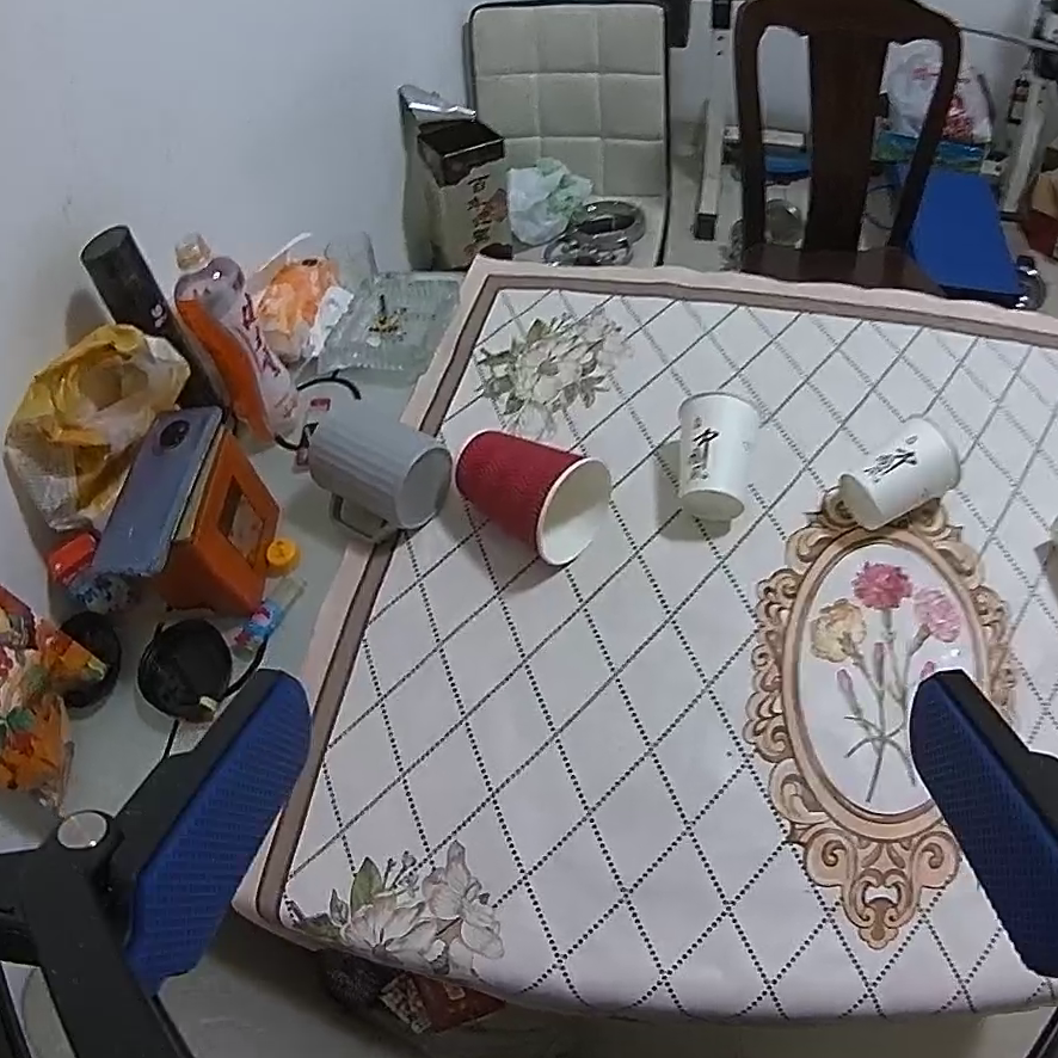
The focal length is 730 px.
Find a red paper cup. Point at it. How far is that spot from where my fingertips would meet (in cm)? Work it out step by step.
Where the fingertips would meet: at (603, 650), depth: about 13.1 cm
Red paper cup: at (531, 493), depth: about 52.4 cm
Ahead = object depth - fingertip depth = 52.4 - 13.1 = 39.3 cm
Right of the fingertips: about -5.2 cm
Down from the fingertips: about -1.0 cm
Straight-line distance = sqrt(ahead^2 + right^2 + down^2) = sqrt(39.3^2 + (-5.2)^2 + (-1.0)^2) = 39.7 cm
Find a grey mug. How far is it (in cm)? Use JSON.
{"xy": [376, 475], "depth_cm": 55.3}
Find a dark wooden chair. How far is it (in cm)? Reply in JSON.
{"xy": [846, 129], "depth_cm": 117.2}
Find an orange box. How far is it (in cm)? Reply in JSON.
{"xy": [219, 523], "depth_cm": 50.8}
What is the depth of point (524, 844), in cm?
43.6
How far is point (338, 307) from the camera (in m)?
0.76
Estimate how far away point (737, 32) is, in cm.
107.8
